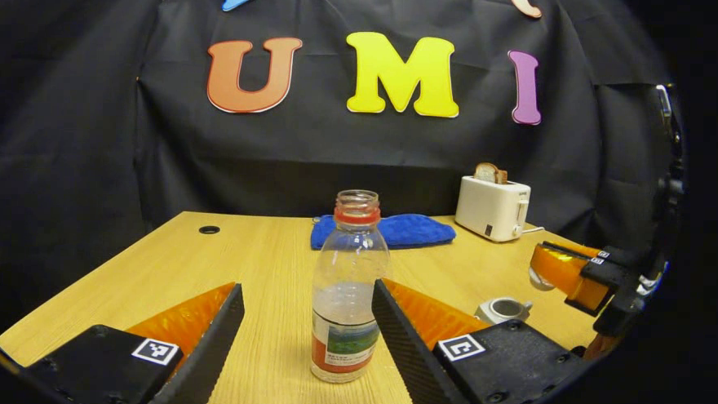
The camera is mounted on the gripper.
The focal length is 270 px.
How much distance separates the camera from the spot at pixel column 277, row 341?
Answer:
Approx. 24.6 cm
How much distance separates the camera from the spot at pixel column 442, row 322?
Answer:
Approx. 10.4 cm
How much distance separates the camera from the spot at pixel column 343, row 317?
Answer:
Approx. 16.0 cm
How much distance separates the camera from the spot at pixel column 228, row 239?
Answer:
Approx. 50.3 cm
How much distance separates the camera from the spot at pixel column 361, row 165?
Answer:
Approx. 68.3 cm
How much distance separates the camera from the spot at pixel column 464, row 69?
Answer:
Approx. 67.1 cm
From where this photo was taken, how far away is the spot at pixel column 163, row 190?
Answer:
Approx. 62.9 cm
